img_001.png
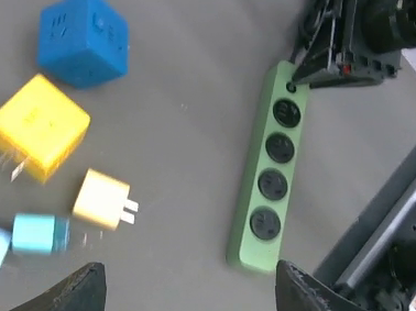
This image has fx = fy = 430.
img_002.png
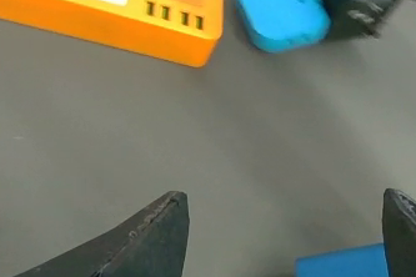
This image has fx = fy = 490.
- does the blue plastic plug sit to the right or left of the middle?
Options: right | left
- right
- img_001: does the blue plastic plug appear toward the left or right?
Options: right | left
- left
